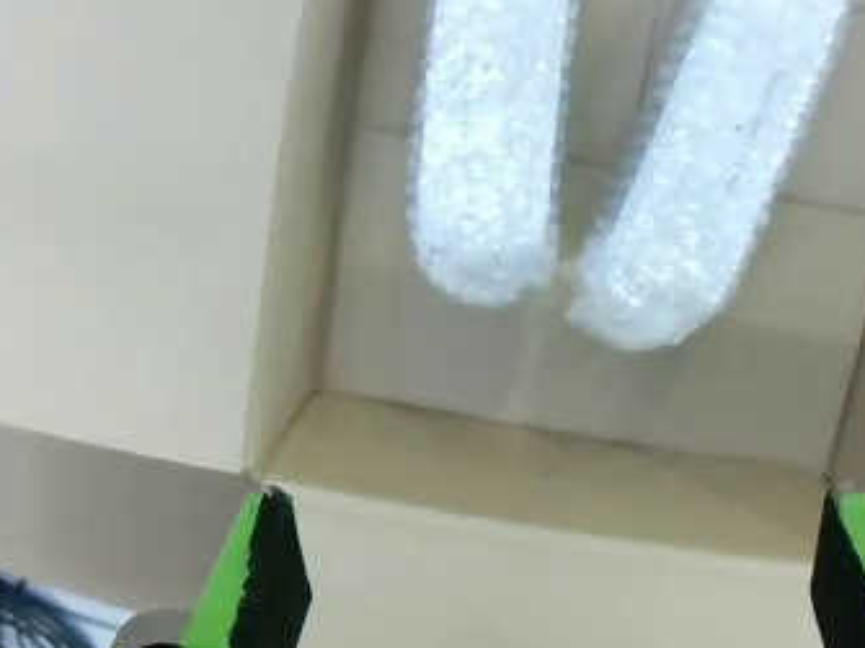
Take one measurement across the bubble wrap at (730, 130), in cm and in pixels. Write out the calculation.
Actual size: about 5.5 cm
Edge pixels: (656, 100), (794, 157)
Apparent size = sqrt((794 - 656)^2 + (157 - 100)^2) = 149 px
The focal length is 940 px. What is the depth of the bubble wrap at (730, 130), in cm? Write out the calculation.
Depth = focal length * actual size / apparent size = 940 * 5.5 / 149 = 34.7 cm
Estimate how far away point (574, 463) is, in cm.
39.2
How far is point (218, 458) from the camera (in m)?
0.321
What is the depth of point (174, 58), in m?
0.293
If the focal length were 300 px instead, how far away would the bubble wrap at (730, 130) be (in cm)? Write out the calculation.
Depth = focal length * actual size / apparent size = 300 * 5.5 / 149 = 11.1 cm
